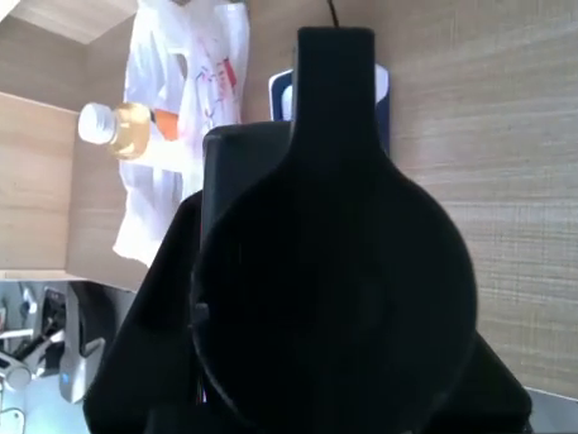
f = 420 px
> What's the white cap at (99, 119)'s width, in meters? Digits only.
0.039
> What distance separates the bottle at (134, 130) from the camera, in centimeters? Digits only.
43.8
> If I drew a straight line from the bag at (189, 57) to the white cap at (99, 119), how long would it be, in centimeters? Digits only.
12.6
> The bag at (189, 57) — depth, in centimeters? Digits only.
46.3
